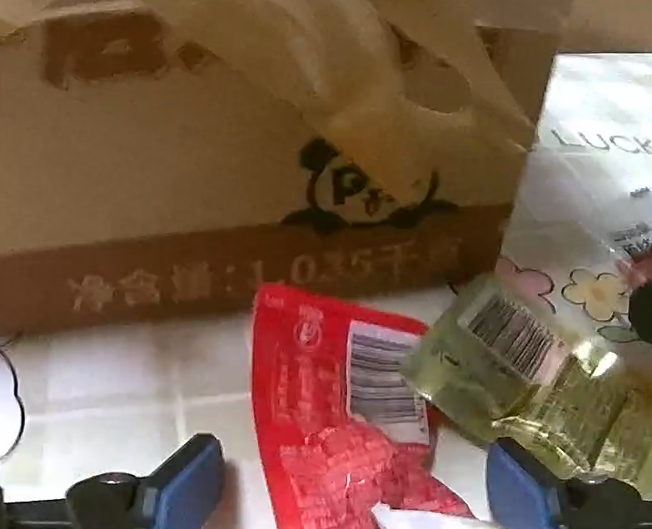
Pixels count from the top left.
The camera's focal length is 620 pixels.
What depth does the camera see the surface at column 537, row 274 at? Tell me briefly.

Approximately 217 mm.

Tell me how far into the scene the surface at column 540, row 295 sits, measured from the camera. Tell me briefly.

206 mm or so.

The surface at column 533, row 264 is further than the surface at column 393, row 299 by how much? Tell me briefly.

30 mm, approximately.

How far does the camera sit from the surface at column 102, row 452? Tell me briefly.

Depth: 143 mm.

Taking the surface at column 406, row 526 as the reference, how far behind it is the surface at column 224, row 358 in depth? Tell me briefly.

Estimated 44 mm.

